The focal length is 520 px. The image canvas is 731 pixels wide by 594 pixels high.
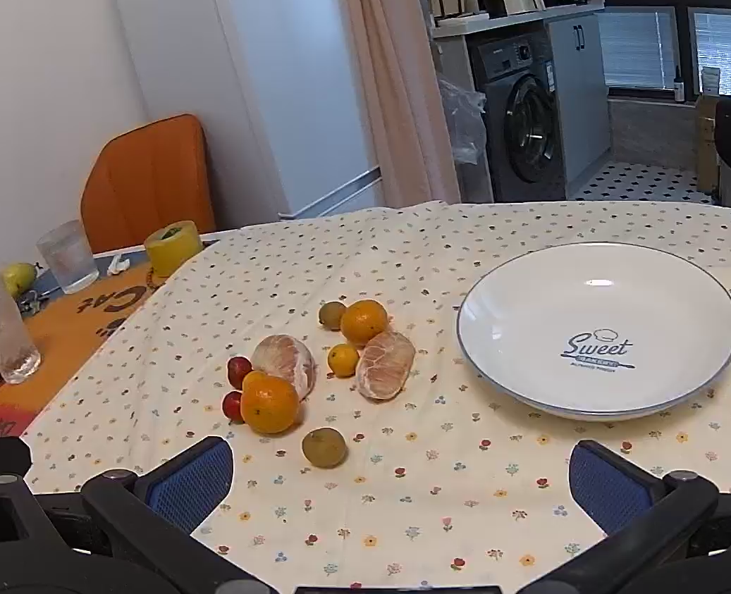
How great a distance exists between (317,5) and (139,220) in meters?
0.730

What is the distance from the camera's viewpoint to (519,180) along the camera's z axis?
1.931 meters

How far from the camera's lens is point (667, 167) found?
2.429m

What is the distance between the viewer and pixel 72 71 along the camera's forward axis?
48.53 inches

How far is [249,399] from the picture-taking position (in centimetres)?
36.8

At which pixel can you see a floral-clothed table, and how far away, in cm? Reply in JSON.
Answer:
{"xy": [455, 486], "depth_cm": 30.0}

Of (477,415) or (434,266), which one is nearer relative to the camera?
(477,415)

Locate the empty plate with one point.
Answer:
(525, 380)

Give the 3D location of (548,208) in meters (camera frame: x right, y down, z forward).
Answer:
(0.221, -0.110, 0.607)

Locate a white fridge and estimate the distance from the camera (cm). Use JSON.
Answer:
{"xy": [243, 49], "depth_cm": 104.9}

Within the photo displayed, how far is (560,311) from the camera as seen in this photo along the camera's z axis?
0.408 meters

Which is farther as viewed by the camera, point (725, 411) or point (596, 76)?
point (596, 76)

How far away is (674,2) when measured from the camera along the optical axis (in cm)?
202.7

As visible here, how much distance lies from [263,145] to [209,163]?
0.776 feet

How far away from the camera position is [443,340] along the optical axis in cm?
42.5

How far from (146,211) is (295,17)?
0.630m

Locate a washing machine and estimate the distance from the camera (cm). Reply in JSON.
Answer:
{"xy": [525, 127], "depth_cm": 189.7}

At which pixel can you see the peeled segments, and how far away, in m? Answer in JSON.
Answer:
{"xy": [385, 366], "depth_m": 0.395}

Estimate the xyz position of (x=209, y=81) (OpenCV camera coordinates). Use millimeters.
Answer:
(-385, -524, 1166)

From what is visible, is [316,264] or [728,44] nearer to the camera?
[316,264]

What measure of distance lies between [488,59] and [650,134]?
52.52 inches

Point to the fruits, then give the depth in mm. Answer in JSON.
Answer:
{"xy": [286, 358], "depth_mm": 430}

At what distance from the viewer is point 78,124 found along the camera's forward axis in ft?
4.229
